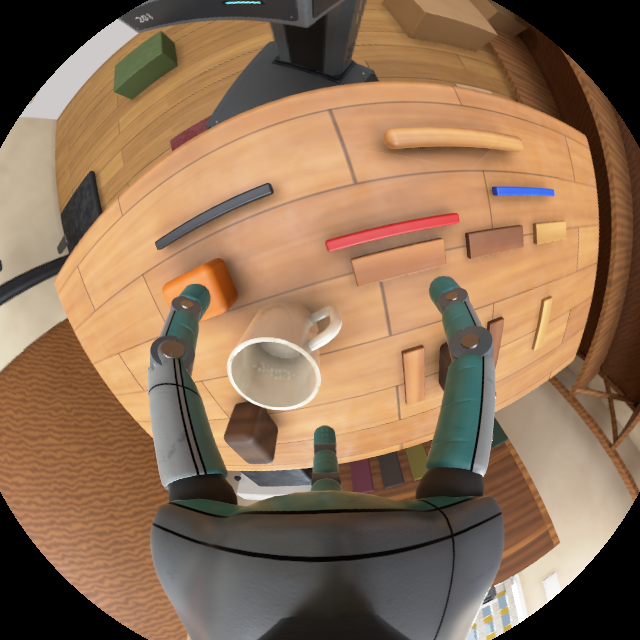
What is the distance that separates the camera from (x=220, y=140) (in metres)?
0.176

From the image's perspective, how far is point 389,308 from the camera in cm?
27.3

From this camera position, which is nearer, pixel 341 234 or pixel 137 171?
pixel 341 234

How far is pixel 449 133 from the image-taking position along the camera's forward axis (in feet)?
0.471

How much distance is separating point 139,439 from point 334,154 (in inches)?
61.59

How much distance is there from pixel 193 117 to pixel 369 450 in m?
1.469

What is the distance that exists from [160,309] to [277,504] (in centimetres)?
34.2

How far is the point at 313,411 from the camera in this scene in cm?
35.6

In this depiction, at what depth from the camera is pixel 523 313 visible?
0.911 ft

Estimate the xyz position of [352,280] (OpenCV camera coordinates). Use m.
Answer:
(0.039, -0.047, 0.257)

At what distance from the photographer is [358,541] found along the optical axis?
1.6cm

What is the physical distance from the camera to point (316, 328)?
26.1cm

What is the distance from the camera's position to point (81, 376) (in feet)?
2.424

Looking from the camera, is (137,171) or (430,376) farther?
(137,171)

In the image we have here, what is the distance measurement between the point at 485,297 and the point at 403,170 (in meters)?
0.218

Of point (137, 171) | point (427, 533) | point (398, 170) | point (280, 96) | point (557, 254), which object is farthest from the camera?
point (137, 171)

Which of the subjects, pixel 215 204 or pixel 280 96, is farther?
pixel 280 96

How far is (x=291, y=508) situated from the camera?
22mm

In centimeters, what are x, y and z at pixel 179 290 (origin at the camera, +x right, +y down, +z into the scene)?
(-15.5, -3.3, 20.6)

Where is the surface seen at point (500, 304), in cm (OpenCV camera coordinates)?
(29.3, -2.5, 27.0)

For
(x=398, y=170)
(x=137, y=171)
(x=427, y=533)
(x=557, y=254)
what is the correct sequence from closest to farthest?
1. (x=427, y=533)
2. (x=398, y=170)
3. (x=557, y=254)
4. (x=137, y=171)

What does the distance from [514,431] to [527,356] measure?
1447 millimetres

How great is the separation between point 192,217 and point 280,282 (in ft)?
0.464
